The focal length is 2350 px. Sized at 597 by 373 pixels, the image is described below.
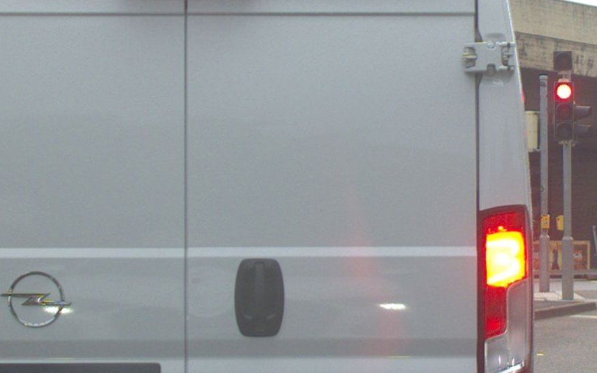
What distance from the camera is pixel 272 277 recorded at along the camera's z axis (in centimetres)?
670

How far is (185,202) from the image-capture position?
6.68 m

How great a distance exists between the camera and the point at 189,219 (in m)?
6.68

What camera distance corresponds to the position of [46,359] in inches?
263

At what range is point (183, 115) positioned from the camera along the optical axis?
673 centimetres

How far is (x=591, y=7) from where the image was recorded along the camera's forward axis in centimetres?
5625

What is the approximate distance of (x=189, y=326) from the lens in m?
6.67

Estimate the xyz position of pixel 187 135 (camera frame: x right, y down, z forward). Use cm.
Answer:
(-32, -14, 669)

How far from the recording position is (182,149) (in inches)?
264

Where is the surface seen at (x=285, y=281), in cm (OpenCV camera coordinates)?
(-4, 27, 664)

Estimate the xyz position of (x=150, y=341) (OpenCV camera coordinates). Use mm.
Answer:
(-422, 442, 6702)

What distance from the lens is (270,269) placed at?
668 centimetres
